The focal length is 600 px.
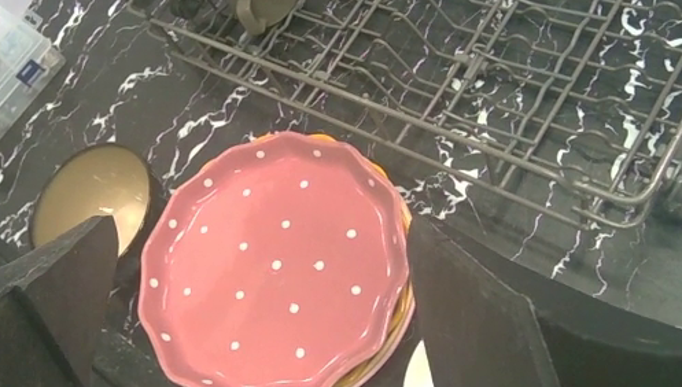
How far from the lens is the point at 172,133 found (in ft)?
1.831

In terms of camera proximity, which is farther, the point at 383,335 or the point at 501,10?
the point at 501,10

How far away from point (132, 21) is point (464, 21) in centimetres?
36.9

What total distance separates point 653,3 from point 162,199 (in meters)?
0.411

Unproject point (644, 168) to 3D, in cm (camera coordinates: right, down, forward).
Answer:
(20.1, -1.8, 42.3)

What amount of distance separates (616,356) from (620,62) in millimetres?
444

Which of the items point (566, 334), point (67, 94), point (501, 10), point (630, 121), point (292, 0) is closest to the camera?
point (566, 334)

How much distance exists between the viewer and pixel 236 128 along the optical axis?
539mm

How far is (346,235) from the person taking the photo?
412 millimetres

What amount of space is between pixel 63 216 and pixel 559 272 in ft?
1.273

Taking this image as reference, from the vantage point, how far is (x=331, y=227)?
41.8 cm

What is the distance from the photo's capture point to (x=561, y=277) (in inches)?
16.19

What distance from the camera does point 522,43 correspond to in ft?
1.597

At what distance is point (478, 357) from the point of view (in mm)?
106

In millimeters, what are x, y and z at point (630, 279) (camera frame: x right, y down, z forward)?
(179, 53, 400)

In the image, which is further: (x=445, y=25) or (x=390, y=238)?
(x=445, y=25)

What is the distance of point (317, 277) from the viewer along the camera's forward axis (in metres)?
0.404

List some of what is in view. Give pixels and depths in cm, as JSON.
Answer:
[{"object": "scalloped pink plate", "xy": [276, 269], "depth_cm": 41.4}]
